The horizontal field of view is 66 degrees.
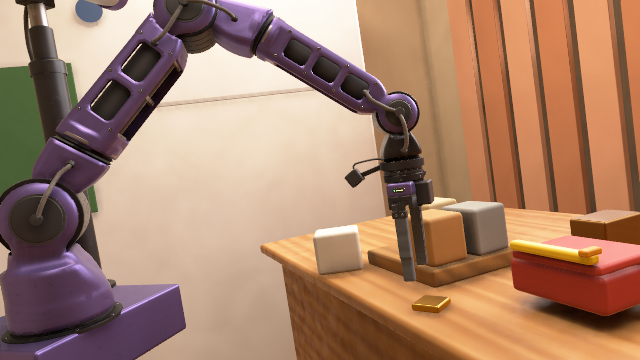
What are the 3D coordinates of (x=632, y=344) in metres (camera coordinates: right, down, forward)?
(0.364, 0.192, 0.577)

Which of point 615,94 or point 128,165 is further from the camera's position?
point 128,165

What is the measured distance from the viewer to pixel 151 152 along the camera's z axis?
207.8cm

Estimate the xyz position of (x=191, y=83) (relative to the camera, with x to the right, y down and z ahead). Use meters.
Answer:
(-0.553, -0.416, 2.133)

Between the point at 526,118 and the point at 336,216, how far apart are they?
98.7 centimetres

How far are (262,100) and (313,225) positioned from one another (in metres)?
0.63

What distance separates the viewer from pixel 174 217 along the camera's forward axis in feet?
6.94

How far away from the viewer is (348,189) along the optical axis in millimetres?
2409

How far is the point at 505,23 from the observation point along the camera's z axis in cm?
229.0

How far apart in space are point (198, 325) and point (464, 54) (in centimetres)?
186.9

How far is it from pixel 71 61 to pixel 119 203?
0.59 meters

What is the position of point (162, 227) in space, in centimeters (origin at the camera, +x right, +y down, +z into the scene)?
(-66.7, 20.1, 209.7)

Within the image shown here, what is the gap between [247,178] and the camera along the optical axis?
7.307 ft

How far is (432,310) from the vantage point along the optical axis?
76.6 cm

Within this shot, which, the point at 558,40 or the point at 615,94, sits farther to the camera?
the point at 558,40

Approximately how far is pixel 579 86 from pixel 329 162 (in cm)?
113.1

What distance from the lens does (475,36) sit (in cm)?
262.5

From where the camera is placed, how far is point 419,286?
2.981 ft

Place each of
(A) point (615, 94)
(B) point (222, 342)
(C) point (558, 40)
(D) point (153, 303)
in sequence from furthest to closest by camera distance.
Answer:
1. (B) point (222, 342)
2. (C) point (558, 40)
3. (A) point (615, 94)
4. (D) point (153, 303)

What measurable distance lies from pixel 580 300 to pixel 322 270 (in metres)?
0.56

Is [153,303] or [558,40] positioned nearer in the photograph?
[153,303]

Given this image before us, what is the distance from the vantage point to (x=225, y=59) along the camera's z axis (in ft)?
7.17

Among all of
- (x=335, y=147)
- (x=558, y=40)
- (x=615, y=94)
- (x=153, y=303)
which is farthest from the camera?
(x=335, y=147)
